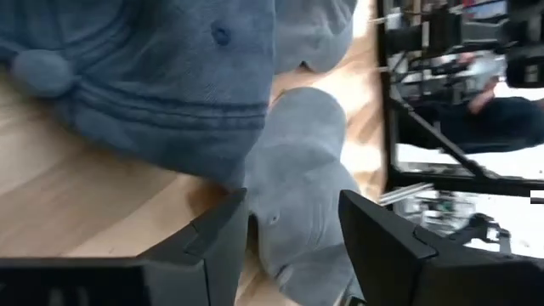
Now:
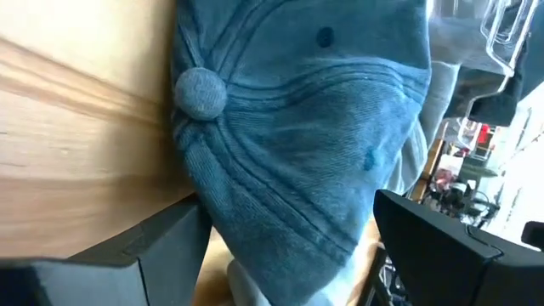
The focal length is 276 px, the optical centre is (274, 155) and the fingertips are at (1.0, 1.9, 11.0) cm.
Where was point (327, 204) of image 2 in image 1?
[203, 96]
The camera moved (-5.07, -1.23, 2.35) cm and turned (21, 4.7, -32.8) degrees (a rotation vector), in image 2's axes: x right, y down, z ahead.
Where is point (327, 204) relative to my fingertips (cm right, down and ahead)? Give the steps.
Match in image 1: (203, 96)
Lens distortion: small
Without the rotation = (203, 96) rotated by (-21, -4.7, 32.8) degrees = (197, 158)
Shift in x = 197 - 327 = -130 px
Pixels from centre = 197 - 274 = -77 px
Depth = (focal length · move right - pixels from centre · move ahead) / shift = (276 · (-5.07) - (-77) · 2.35) / (-130) = (-1399.32 - (-180.95)) / (-130) = -1218.37 / (-130) = 9.4 cm
Right of the camera = (x - centre x) · depth / focal length = (327 - 274) · 9.4 / 276 = 1.8 cm
Down from the camera = (y - centre y) · depth / focal length = (204 - 155) · 9.4 / 276 = 1.7 cm
From the fingertips = (right, down, depth) - fingertips = (1.8, 1.7, 9.4) - (1.0, 1.9, 11.0) = (0.8, -0.2, -1.6) cm
Between the fingers? yes
